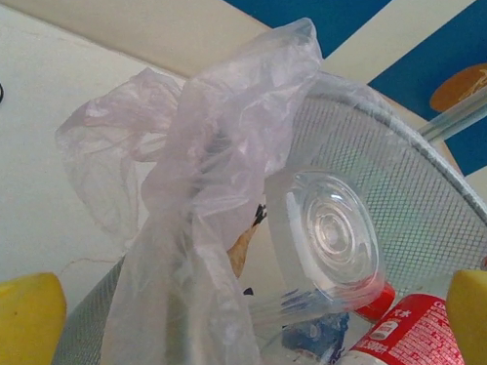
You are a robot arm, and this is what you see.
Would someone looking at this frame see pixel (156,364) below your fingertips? Yes.
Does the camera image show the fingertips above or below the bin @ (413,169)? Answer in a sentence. The fingertips appear below the bin @ (413,169) in the camera image.
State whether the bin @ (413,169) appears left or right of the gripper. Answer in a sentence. Relative to the gripper, the bin @ (413,169) is on the right.
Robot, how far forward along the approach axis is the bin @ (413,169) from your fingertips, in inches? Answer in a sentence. Looking down the gripper's axis, the fingertips are behind the bin @ (413,169) by 5.6 in.
